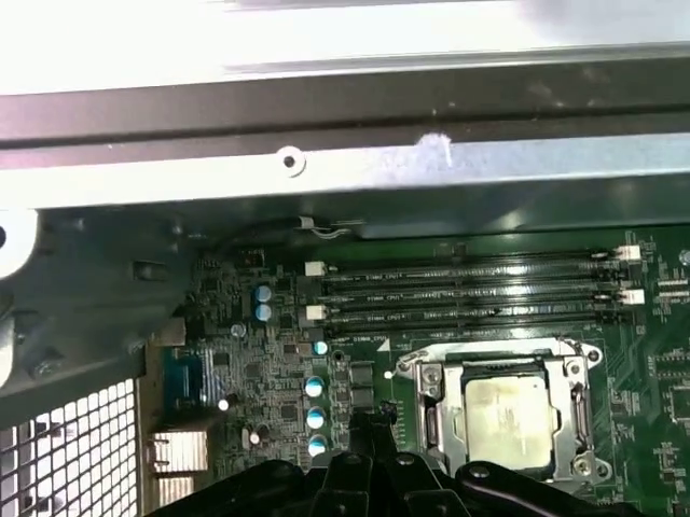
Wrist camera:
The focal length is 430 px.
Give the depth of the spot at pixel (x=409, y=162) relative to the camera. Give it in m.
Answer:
The camera is 0.068 metres from the spot at pixel (x=409, y=162).
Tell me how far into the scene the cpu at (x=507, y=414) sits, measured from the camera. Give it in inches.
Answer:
Looks like 8.0 inches.
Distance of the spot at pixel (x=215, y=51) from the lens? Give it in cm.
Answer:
23.9 centimetres or so.
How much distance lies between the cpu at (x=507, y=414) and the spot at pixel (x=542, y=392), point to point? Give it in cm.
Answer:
roughly 2.0 centimetres
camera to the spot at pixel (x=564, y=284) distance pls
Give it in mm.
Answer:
The spot at pixel (x=564, y=284) sits about 213 millimetres away.
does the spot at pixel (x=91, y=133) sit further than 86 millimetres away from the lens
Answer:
nope
